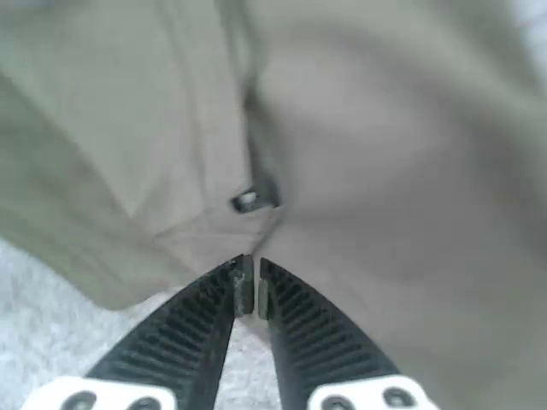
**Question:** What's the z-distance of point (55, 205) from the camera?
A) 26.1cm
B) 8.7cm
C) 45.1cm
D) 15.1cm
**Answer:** D) 15.1cm

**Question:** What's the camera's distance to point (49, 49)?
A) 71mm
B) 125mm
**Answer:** B) 125mm

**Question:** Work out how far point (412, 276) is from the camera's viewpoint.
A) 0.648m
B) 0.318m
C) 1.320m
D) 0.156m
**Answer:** D) 0.156m

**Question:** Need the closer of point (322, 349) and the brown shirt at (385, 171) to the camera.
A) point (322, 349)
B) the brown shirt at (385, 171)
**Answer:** A) point (322, 349)

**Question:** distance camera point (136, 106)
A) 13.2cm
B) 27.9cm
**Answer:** A) 13.2cm

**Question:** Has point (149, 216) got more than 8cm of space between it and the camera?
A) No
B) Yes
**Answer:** B) Yes

